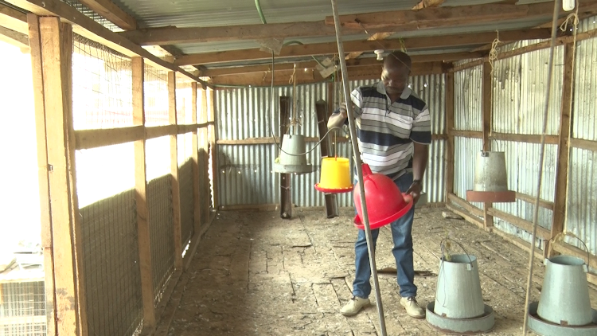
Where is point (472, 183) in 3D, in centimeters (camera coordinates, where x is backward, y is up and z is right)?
(-805, -25, 281)

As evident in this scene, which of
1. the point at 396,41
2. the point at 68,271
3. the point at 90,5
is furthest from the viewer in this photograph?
the point at 396,41

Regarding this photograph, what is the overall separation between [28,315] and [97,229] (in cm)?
83

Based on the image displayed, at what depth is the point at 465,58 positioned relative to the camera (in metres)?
7.33

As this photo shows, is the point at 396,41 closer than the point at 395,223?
No

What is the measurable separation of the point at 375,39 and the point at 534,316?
3170 millimetres

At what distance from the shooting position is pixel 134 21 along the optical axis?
362cm

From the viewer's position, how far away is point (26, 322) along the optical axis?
3.22m

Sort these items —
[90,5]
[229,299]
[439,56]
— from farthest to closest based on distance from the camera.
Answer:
[439,56]
[229,299]
[90,5]

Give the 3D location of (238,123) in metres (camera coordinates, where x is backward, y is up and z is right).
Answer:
(-9.20, 0.83, -1.11)

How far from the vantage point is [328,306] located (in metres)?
4.30

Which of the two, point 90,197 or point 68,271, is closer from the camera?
point 68,271

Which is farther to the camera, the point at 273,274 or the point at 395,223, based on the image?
the point at 273,274

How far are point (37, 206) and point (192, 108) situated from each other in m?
3.79

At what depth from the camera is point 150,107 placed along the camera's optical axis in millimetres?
4891

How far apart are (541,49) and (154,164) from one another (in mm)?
4510

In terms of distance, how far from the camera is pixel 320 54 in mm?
5570

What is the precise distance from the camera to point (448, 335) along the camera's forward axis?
361 centimetres

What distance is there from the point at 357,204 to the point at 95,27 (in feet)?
5.57

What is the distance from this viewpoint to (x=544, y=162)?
588 centimetres

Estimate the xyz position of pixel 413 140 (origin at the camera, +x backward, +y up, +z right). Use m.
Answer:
(-3.62, 0.20, 0.84)

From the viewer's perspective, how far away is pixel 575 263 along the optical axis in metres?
3.58

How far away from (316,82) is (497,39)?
13.6ft
